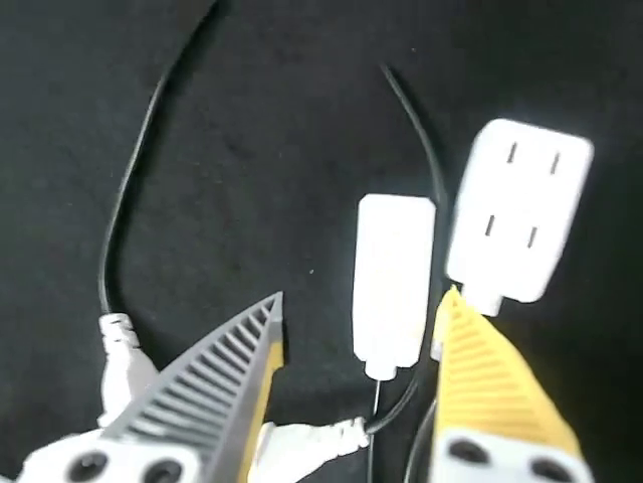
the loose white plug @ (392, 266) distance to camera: 13.3 cm
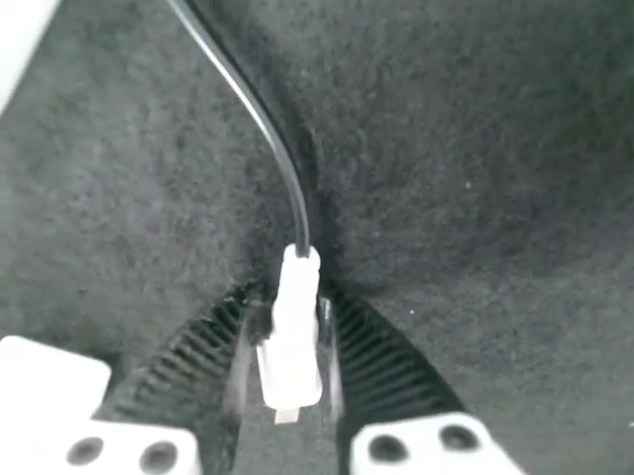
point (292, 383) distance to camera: 11.7 cm
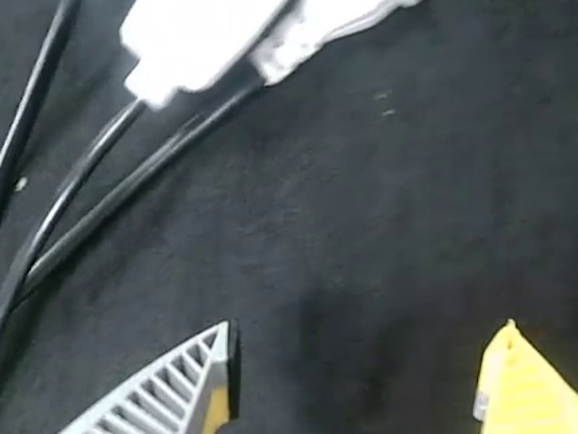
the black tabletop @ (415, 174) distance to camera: 14.2 cm
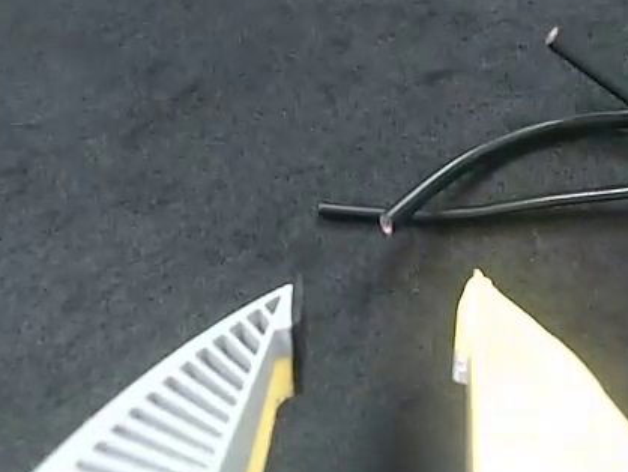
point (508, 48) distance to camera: 18.7 cm
